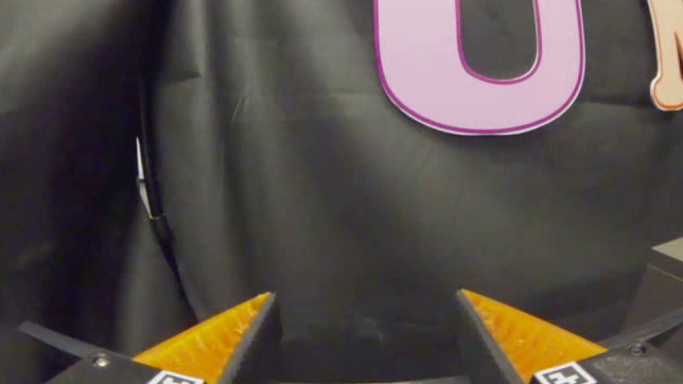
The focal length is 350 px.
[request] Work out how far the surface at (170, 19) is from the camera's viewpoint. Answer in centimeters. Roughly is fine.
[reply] 30
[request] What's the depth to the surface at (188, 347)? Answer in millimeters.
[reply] 99
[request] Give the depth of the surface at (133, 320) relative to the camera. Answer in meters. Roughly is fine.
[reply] 0.30
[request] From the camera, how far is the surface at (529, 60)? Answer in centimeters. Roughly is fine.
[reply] 31
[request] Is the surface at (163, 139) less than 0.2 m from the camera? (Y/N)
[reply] N
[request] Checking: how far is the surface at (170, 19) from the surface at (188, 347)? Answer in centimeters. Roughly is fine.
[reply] 37
